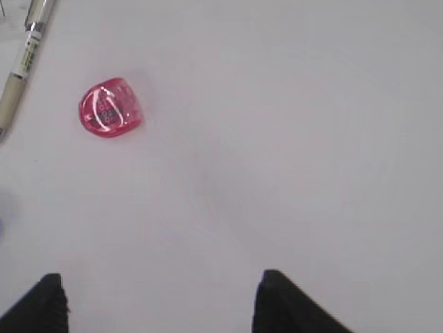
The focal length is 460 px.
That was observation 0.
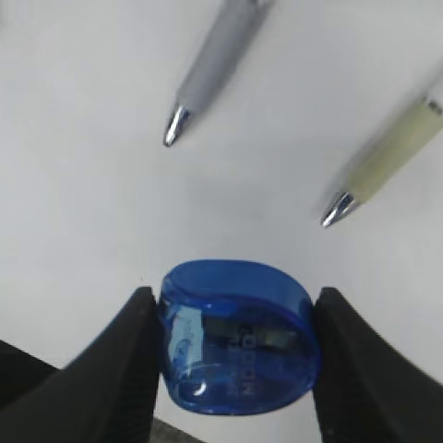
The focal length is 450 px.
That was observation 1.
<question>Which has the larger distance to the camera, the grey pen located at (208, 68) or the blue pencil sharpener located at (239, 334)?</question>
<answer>The grey pen</answer>
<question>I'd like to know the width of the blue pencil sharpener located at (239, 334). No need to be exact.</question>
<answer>36 mm</answer>
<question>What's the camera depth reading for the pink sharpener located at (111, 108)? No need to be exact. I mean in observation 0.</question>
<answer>318 mm</answer>
